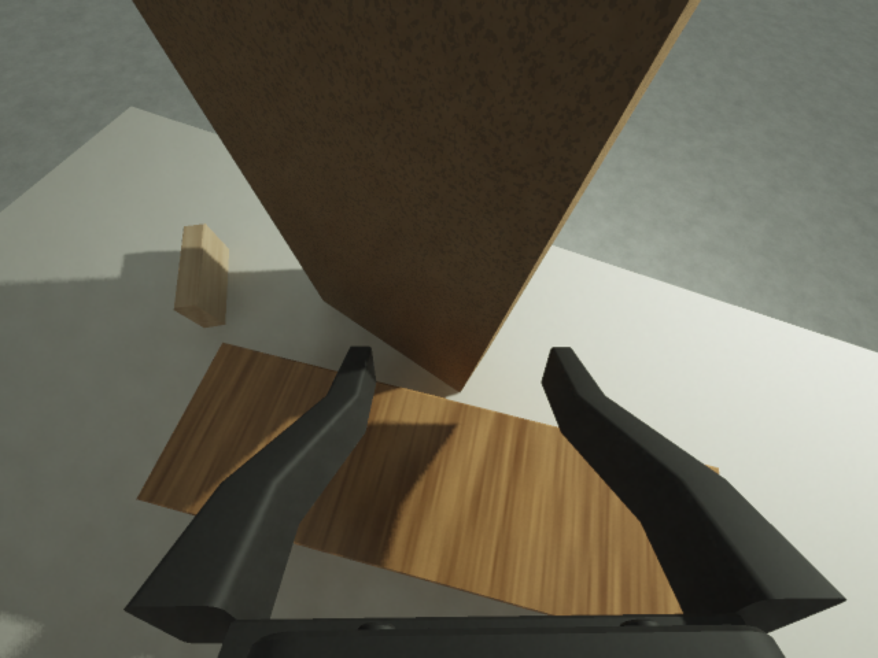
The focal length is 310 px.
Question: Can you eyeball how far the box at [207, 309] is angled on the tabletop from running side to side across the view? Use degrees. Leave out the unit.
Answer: 78

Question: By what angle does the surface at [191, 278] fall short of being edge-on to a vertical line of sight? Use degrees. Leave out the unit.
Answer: 89

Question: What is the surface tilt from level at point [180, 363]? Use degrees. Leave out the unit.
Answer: 0

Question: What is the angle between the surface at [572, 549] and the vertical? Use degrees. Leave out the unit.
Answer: 90

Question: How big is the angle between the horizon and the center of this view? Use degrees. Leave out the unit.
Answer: 67

